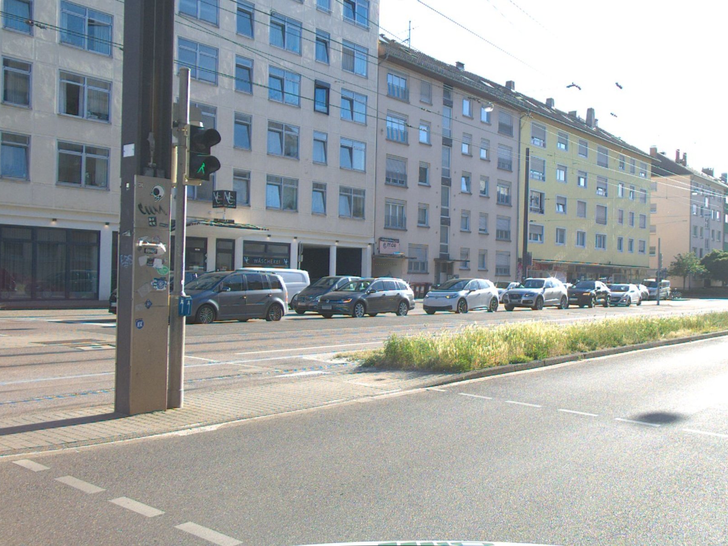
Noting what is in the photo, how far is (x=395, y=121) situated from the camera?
49.5m

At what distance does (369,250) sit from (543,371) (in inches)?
1410

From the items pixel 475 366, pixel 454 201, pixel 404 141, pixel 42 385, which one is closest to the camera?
pixel 42 385

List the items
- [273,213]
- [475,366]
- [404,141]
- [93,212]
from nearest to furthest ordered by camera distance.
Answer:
[475,366], [93,212], [273,213], [404,141]

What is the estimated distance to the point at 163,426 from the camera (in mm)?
6896

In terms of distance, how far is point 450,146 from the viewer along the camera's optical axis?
53.8 m

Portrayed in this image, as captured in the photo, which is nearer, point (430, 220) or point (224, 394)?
point (224, 394)

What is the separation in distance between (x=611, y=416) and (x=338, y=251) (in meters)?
41.0

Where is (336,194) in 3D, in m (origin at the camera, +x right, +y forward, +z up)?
(-1.63, 43.82, 4.48)

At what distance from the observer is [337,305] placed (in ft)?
87.6

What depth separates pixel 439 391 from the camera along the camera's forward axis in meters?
9.15

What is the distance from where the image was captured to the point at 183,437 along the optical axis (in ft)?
21.3

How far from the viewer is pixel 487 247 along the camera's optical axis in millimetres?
57643

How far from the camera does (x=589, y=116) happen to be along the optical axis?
7870 centimetres

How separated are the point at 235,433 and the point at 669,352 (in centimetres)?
1112

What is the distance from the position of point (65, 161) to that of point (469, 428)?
33.4 m

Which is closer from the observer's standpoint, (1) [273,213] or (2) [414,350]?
(2) [414,350]

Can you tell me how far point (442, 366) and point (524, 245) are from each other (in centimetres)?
4646

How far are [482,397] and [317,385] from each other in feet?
6.97

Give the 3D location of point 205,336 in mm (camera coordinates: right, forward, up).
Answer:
(-3489, 16416, -1349)

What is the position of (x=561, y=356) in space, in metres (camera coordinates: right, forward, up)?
(3.47, 12.76, -1.39)

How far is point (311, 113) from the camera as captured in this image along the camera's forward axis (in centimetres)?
4213

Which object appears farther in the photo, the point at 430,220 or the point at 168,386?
the point at 430,220
